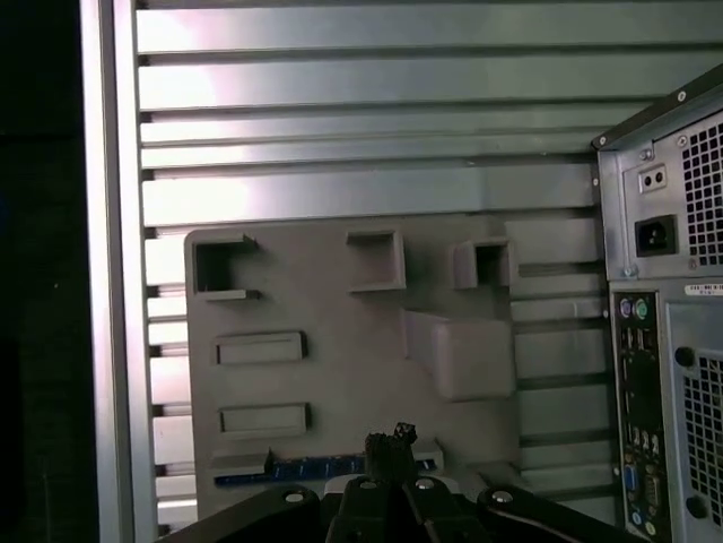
Which is nearer in depth, the grey holder block seen at (340, 294) or point (26, 67)? -> grey holder block seen at (340, 294)
How far does point (206, 104) lie from the point of view of this shot? Give it in inches. A rough figure will do. Number only. -> 12
I need the depth offset of point (41, 355) relative to point (269, 380), please. Give it in inches. A rough figure will do. Number only. -> 30
